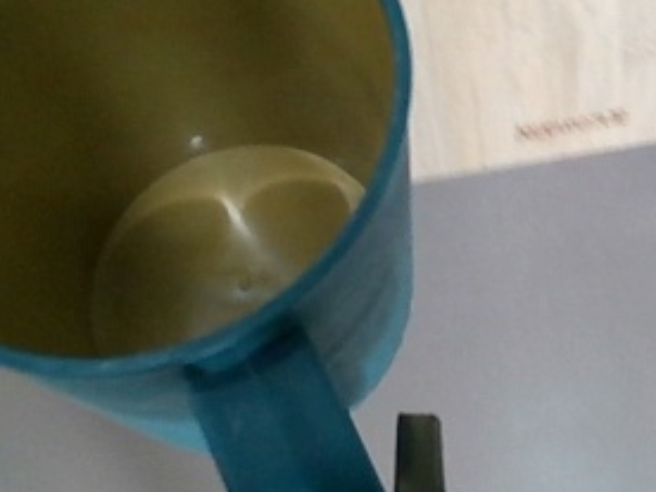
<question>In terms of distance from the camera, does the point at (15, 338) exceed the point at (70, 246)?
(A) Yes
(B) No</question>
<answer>(B) No</answer>
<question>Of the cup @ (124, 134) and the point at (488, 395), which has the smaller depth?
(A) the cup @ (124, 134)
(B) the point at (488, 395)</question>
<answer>(A) the cup @ (124, 134)</answer>
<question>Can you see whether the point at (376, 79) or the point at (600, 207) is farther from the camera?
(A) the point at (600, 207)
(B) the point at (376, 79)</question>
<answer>(A) the point at (600, 207)</answer>
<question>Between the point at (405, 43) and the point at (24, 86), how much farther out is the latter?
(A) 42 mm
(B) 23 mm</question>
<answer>(A) 42 mm</answer>
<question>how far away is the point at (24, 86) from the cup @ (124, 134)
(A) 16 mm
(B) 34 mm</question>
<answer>(B) 34 mm</answer>
